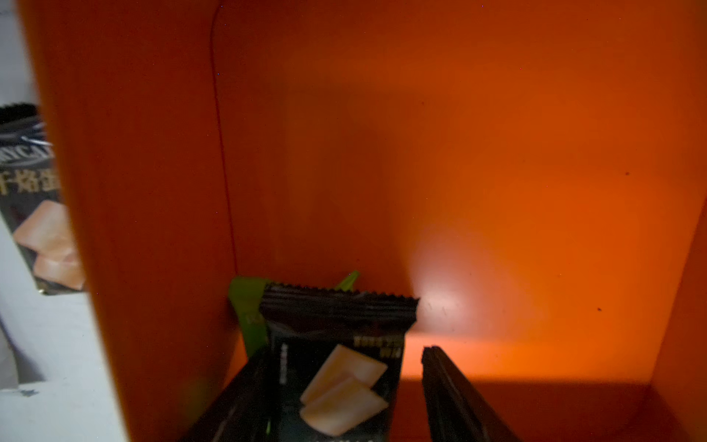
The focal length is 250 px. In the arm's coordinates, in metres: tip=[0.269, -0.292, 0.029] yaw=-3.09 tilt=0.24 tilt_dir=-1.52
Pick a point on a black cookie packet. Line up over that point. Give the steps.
Black cookie packet: at (336, 344)
Going straight down, the gripper lands at: (350, 356)
Offset right in the picture ≈ -0.004 m
Offset up in the picture ≈ 0.020 m
Picture right, in the arm's axes = (cos(yaw), sin(yaw)) = (cos(-3.09), sin(-3.09)) = (-0.999, -0.052)
Picture up, in the arm's axes = (-sin(yaw), cos(yaw)) = (0.052, -0.999)
Move = offset right * picture right + offset up * picture up = -0.004 * (-0.999, -0.052) + 0.020 * (0.052, -0.999) = (0.005, -0.020) m
Goal = tip + move = (0.269, -0.292) + (0.005, -0.020) = (0.274, -0.312) m
Length of the move = sqrt(0.005^2 + (-0.020)^2) = 0.021 m
Lined up to begin with (within 0.02 m)? 0.021 >= 0.02, so no
